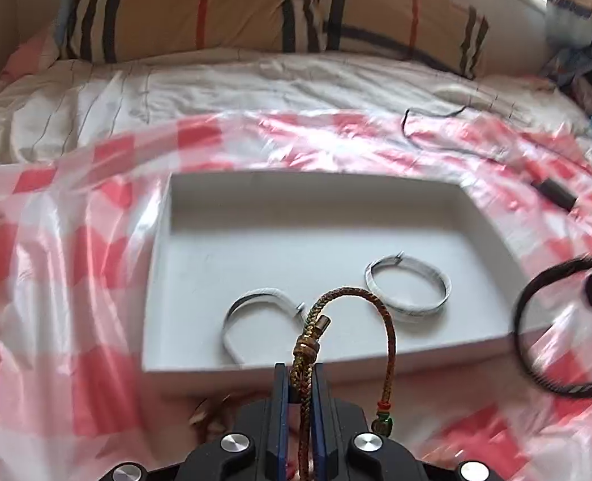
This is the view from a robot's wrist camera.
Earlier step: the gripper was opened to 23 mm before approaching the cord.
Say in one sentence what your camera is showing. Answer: A shallow white box with two silvery rings in it sits on a red-and-white checked sheet, with a braided cord in front near the dark gripper.
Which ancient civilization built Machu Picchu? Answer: The Inca
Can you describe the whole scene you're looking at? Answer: A shallow white box holding two silvery bangle-like rings sits on a red-and-white checked sheet. Your dark gripper is at the bottom edge, with a looped braided cord at its tips, and a dark cord loop is at the right. Behind the box are pale striped bedding and tan pillows with black and red stripes.
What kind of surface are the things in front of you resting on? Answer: They are resting on a checked plastic-looking sheet spread over what looks like a bed.
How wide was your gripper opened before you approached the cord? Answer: It was opened to 23 mm.
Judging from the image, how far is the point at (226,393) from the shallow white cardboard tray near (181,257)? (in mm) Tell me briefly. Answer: Estimated: 120mm.
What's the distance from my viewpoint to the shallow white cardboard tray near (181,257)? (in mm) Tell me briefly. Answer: Roughly 259mm from the viewpoint.
